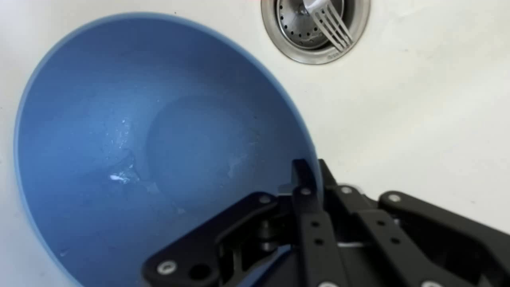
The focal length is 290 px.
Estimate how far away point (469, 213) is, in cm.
36.3
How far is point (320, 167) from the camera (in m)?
0.153
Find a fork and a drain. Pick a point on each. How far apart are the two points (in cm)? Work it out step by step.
Fork: at (330, 25), depth ~ 30.5 cm
Drain: at (279, 31), depth ~ 30.0 cm
Gap across the image ~ 5.4 cm
Depth gap = 30.5 - 30.0 = 0.5 cm
Total distance = sqrt(gap across the image**2 + depth gap**2) = sqrt(5.4**2 + 0.5**2) = 5.4 cm
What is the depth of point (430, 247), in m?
0.108
